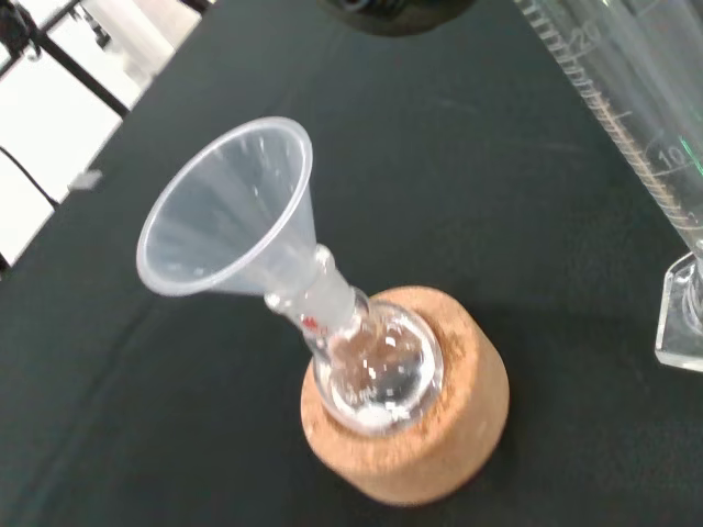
Query: Find the flask bulb. Give the pixel, then the depth in centimetres.
Result: 375,368, 24.5 centimeters
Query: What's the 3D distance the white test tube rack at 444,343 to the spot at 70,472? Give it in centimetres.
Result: No white test tube rack in view, so I can't say.
